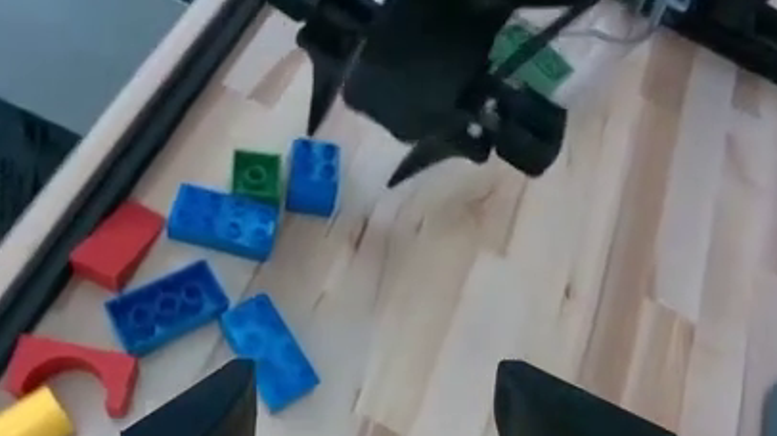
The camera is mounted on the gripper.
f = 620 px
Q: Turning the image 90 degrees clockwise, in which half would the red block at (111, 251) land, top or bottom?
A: top
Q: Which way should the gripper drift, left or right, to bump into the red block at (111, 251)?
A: left
